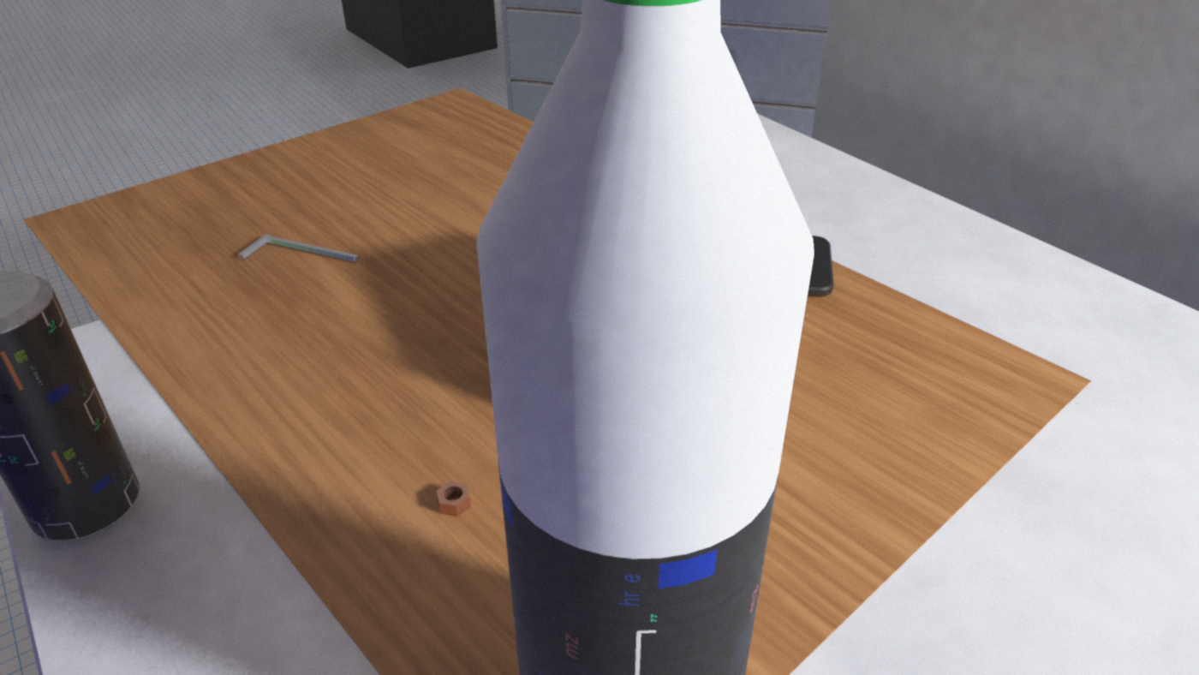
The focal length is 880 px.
**Question:** Which of the can at (x=55, y=421) and the hex key at (x=295, y=247) is the camera farther from?
**Answer:** hex key

**Question:** Checking: how far is the can at (x=55, y=421) from the nut at (x=453, y=492), in centimeters? No need to be exact. Leave out the unit.
**Answer:** 19

**Question:** Looking at this photo, what's the depth of the nut at (x=453, y=492), in centimeters? No need to be exact. Leave out the unit.
**Answer:** 47

**Question:** how far away is pixel (x=797, y=262) from the camera in this shot
In centimeters, please. No need to be exact. Leave out the unit.
**Answer:** 21

**Question:** For pixel (x=809, y=50) and pixel (x=486, y=276), which is farther from the camera?
**Answer:** pixel (x=809, y=50)

**Question:** Distance, the hex key at (x=295, y=247) to pixel (x=797, y=262), in centimeters? No need to be exact. Leave out the unit.
**Answer:** 54

**Question:** Which is further off, pixel (x=742, y=301) or pixel (x=337, y=570)?
**Answer:** pixel (x=337, y=570)

**Question:** Pixel (x=979, y=236) — depth, in centimeters? No need to be exact. Leave out the unit.
**Answer:** 70

